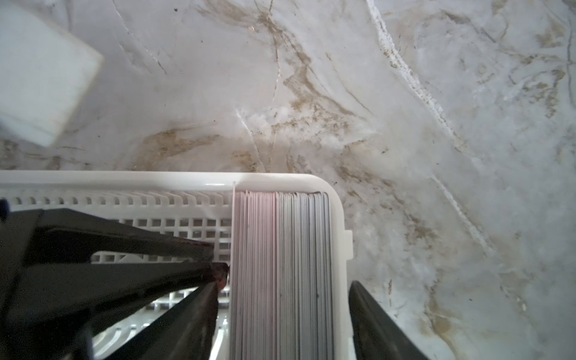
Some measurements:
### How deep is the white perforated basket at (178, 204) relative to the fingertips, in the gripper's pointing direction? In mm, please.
Approx. 58 mm.

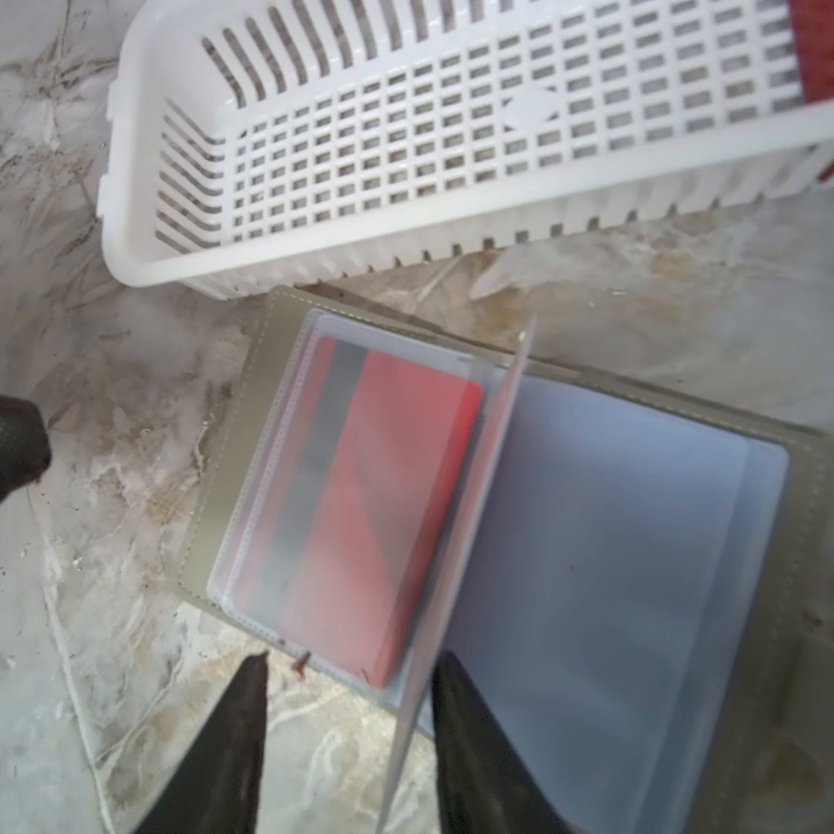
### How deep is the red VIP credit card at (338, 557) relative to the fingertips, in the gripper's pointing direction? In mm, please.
Approx. 46 mm.

